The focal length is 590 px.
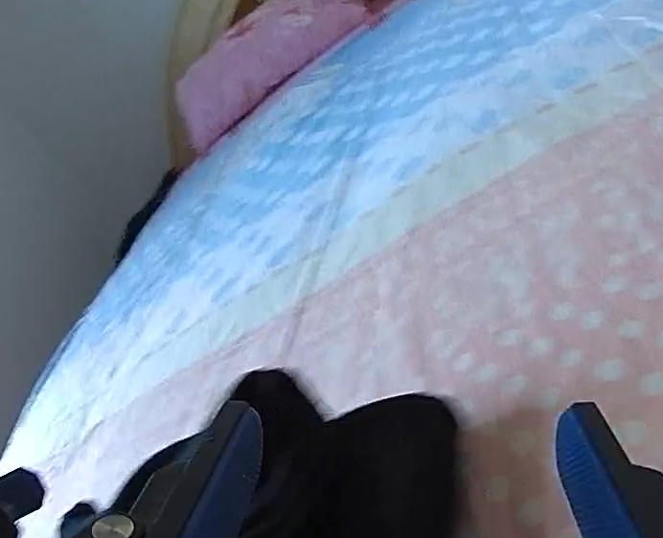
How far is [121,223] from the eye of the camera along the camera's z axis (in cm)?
237.4

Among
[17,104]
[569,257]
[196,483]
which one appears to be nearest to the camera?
[196,483]

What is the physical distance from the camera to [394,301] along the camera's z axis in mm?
356

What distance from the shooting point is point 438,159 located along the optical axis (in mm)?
468

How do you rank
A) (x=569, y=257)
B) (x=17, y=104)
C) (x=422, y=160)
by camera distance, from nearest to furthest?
(x=569, y=257), (x=422, y=160), (x=17, y=104)

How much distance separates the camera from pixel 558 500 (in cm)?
17.0

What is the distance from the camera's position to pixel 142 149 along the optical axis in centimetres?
218.6

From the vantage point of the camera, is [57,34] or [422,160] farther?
[57,34]

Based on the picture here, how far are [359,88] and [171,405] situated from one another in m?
0.600

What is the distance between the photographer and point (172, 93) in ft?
6.560

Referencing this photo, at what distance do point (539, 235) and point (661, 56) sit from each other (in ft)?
0.595

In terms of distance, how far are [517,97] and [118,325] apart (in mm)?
661

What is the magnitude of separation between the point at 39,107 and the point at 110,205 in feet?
1.699

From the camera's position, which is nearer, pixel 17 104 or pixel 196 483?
pixel 196 483

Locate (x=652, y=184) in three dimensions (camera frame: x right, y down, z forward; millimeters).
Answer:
(157, -42, 255)

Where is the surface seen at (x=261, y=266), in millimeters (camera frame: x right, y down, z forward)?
(-69, -2, 575)

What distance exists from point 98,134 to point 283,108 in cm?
127.8

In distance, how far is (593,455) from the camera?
0.093 metres

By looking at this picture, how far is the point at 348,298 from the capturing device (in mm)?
405

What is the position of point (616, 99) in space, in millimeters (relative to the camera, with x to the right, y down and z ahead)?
(187, -114, 345)

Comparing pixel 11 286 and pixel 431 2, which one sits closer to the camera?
pixel 431 2

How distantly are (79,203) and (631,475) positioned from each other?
2.475 m

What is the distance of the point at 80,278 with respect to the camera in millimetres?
2125
